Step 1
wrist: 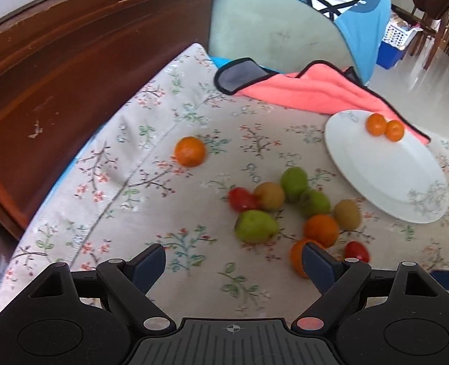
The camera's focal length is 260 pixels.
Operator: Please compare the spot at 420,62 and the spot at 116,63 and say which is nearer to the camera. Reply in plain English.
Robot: The spot at 116,63 sits closer.
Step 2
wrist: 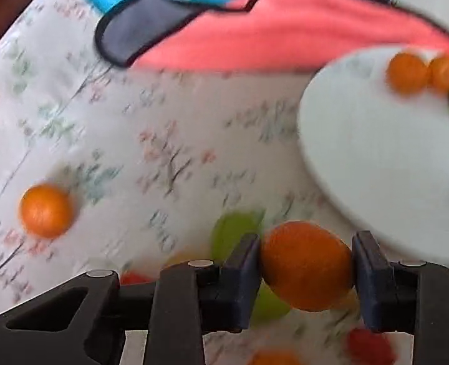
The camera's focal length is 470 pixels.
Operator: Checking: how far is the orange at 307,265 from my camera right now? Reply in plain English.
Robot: It's 13.1 cm away.
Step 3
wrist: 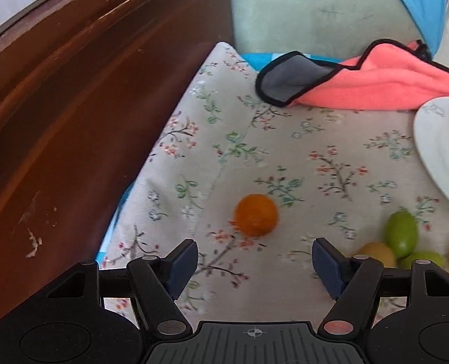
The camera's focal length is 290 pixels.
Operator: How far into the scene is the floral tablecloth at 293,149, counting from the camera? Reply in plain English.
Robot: Roughly 26.0 cm.
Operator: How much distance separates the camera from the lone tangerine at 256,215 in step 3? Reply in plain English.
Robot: Close to 19.5 cm.
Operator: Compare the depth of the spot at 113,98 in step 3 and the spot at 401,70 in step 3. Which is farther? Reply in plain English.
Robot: The spot at 401,70 in step 3 sits farther back.
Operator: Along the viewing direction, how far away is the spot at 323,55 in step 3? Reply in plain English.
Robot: 37.6 cm.
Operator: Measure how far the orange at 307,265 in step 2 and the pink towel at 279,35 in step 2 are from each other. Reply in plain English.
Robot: They're about 25.8 cm apart.
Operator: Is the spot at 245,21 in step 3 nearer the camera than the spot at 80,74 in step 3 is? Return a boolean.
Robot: false
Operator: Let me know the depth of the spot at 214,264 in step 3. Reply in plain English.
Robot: It's about 20.3 cm away.
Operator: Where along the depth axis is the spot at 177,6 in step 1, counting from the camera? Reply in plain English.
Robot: It's about 29.7 cm away.
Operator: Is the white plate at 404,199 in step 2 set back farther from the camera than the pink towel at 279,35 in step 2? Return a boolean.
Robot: false
